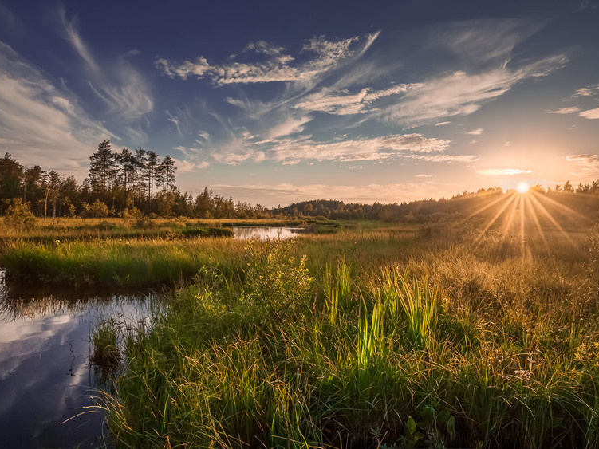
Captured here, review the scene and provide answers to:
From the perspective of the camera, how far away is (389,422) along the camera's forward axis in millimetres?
3059

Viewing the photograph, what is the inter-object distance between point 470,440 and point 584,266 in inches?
280

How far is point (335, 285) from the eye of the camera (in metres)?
6.87

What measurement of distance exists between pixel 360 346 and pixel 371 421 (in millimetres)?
728

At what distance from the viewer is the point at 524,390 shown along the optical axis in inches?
116

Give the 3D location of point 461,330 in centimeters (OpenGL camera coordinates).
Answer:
(241, -158, -432)

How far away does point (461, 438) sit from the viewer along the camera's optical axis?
293cm

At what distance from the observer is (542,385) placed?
286 centimetres

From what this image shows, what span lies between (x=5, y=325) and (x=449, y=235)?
663 inches

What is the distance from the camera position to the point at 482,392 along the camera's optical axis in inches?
117

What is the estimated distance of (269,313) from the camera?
204 inches

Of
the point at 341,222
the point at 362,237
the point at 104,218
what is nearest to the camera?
the point at 362,237

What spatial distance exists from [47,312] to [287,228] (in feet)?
145

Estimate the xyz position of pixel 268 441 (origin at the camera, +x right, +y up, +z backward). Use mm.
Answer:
(-291, -2159, -3073)

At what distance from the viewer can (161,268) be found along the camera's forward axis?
13.0 meters

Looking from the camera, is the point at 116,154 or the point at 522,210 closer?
the point at 522,210

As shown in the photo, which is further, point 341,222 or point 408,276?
point 341,222

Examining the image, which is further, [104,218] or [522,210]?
[104,218]

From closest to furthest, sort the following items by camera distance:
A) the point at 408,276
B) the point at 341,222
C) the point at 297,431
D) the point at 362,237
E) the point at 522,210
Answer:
the point at 297,431 → the point at 408,276 → the point at 362,237 → the point at 522,210 → the point at 341,222

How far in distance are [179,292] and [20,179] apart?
7322cm

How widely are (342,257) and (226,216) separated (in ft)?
200

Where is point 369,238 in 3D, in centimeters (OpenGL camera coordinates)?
(405, -85, -1702)

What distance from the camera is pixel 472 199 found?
228 ft
